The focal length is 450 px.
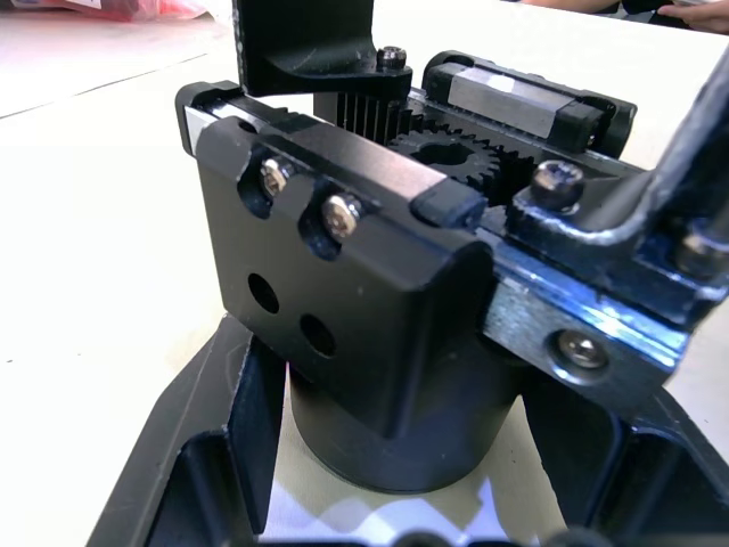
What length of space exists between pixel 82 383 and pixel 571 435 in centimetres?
9.9

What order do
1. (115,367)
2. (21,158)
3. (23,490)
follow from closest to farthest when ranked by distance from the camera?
(23,490)
(115,367)
(21,158)

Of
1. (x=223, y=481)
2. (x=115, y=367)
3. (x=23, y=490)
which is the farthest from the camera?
(x=115, y=367)

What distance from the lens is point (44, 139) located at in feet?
0.599

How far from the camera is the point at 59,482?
0.271 feet

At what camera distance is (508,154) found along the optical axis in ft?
0.208

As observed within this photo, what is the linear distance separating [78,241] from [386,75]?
113 millimetres

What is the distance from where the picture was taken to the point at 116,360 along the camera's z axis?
103 mm

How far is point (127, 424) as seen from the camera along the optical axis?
0.092m

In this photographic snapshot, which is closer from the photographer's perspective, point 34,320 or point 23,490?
point 23,490

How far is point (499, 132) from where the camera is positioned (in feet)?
0.219

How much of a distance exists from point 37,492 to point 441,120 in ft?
0.319

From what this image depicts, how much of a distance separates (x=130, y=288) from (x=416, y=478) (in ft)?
0.294

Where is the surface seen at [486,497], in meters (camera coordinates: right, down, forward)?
(0.024, 0.044, 0.087)

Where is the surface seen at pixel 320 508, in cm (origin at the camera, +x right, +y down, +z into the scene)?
(-0.8, 4.4, 8.4)

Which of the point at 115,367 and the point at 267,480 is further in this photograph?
the point at 115,367

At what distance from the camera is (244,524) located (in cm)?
6.4

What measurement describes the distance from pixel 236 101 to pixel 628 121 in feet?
0.188

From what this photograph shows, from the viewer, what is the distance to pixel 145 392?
9.7 centimetres

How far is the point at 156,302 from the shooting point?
0.117m

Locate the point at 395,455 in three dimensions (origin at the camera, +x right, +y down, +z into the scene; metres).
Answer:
(0.005, 0.029, 0.072)

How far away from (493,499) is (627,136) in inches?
2.73

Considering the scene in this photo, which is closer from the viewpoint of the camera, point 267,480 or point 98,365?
point 267,480
